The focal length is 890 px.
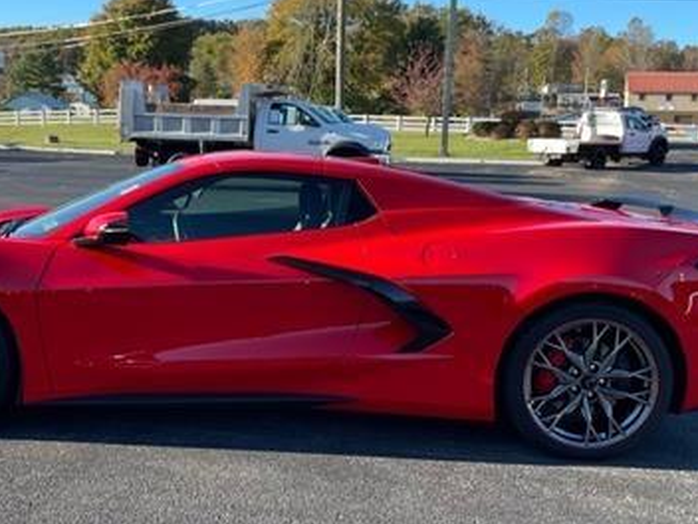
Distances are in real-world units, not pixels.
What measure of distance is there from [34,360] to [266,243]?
3.95 feet

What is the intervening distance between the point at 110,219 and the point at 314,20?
6220cm

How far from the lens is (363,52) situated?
7226cm

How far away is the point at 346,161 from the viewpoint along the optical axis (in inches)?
178

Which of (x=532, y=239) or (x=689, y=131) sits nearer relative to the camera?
(x=532, y=239)

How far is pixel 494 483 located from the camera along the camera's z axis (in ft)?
12.9

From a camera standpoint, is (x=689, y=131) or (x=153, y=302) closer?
(x=153, y=302)

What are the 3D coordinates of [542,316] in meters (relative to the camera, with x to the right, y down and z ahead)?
(0.86, 0.25, 4.15)

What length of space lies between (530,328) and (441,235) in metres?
0.58

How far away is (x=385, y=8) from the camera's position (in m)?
73.8

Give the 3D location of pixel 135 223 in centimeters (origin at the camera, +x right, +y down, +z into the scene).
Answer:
(-101, -18, 415)

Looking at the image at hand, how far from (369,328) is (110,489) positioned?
134 centimetres

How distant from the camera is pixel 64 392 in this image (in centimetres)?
402

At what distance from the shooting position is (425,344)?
4.10 m

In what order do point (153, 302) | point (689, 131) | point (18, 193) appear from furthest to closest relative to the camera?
1. point (689, 131)
2. point (18, 193)
3. point (153, 302)

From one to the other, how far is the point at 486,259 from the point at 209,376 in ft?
4.49

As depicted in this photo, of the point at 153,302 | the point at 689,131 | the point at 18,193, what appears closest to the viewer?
the point at 153,302

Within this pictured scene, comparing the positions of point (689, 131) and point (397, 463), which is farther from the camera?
point (689, 131)

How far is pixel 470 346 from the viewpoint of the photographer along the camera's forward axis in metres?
4.11

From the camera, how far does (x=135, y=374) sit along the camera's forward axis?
158 inches

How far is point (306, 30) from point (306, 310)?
2434 inches

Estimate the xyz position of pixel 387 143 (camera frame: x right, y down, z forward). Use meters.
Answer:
(1.03, -3.23, 24.84)

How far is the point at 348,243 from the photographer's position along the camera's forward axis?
4160 millimetres
